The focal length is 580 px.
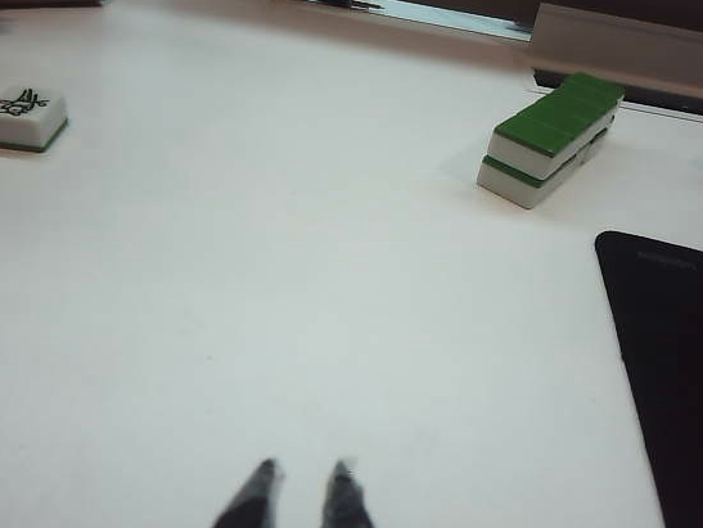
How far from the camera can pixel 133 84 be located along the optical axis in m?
0.453

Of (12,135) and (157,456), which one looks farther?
(12,135)

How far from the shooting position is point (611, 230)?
0.388m

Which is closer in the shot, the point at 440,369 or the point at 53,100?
the point at 440,369

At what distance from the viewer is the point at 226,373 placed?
25.3cm

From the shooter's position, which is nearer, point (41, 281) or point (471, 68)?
point (41, 281)

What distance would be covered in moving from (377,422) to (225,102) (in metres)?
0.302

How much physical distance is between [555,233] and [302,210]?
0.164 metres

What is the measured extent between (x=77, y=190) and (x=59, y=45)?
0.222 metres

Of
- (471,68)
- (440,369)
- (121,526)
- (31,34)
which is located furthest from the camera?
(471,68)

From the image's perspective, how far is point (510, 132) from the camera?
0.381 m

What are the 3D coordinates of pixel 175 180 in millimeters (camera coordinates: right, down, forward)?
(-108, -51, 360)

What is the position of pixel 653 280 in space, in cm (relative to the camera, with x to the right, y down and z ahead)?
(17.8, 1.0, 34.3)

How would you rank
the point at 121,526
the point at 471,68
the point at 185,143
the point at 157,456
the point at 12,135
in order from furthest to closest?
the point at 471,68, the point at 185,143, the point at 12,135, the point at 157,456, the point at 121,526

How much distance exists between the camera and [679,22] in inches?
25.10

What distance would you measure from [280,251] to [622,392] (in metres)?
0.186

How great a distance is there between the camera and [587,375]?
0.281 meters

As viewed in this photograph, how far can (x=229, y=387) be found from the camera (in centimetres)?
24.7

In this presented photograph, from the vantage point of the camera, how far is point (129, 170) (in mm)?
362

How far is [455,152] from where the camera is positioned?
0.443 metres

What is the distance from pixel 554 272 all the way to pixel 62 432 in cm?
26.4

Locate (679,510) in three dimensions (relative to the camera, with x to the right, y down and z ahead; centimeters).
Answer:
(12.8, 9.6, 22.9)

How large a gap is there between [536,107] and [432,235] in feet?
0.470
